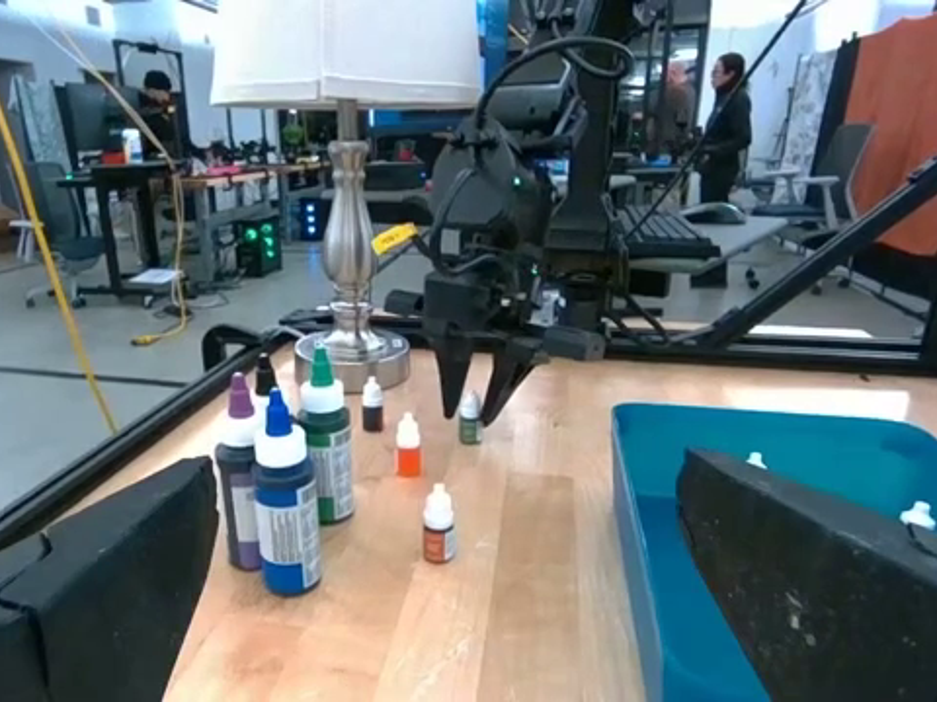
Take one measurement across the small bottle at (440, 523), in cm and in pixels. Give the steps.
Actual size ≈ 4.6 cm
Endpoints: (440, 484), (440, 562)
Size in pixels = 562 − 484 = 78 px
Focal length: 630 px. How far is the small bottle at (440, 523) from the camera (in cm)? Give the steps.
Distance = focal length × actual size ÷ size in pixels = 630 × 4.6 ÷ 78 = 37.2 cm
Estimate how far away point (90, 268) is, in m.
4.127
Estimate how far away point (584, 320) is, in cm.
71.2
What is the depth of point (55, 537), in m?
0.074
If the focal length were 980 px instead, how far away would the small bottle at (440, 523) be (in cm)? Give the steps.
Distance = focal length × actual size ÷ size in pixels = 980 × 4.6 ÷ 78 = 57.8 cm
